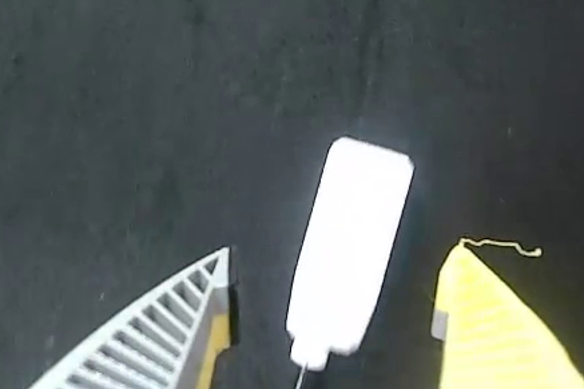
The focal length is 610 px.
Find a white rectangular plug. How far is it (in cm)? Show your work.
Position in the image: (350, 213)
Edges: (302, 246), (386, 269)
Size in the image = sqrt((386 - 302)^2 + (269 - 246)^2) = 87 px
Physical size: about 2.1 cm
Distance = focal length * physical size / size in the image = 610 * 2.1 / 87 = 14.7 cm
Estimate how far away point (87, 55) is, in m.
0.193
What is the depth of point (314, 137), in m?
0.182
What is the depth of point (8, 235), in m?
0.191
